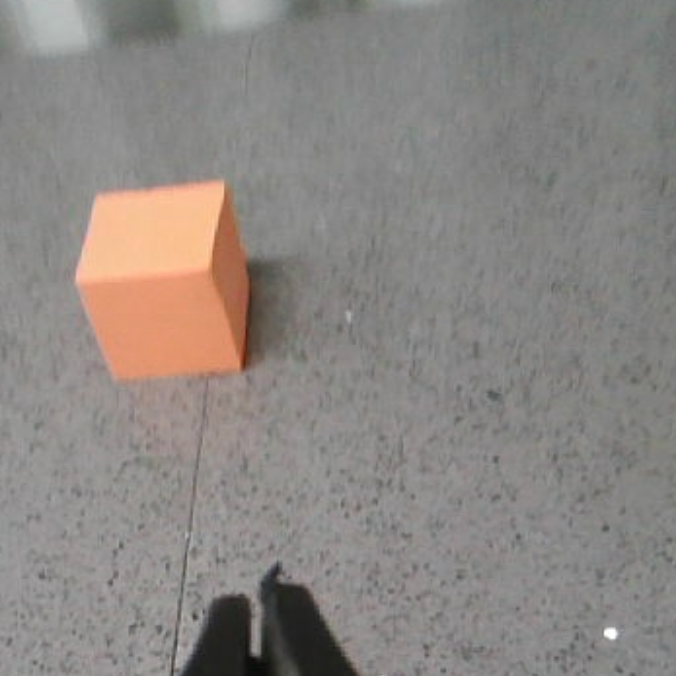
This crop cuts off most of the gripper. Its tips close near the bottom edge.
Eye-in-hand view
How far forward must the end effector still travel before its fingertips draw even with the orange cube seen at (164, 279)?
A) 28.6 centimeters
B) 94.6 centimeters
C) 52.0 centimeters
A

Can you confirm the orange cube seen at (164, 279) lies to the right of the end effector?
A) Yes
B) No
B

